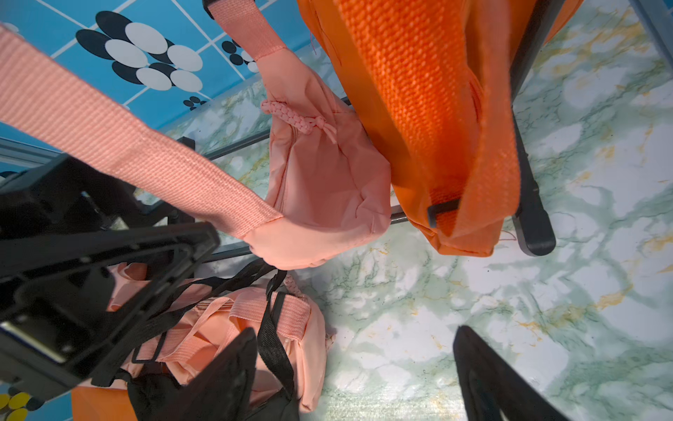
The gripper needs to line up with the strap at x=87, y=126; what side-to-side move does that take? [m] left: 0.101 metres
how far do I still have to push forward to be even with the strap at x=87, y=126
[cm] 2.9 centimetres
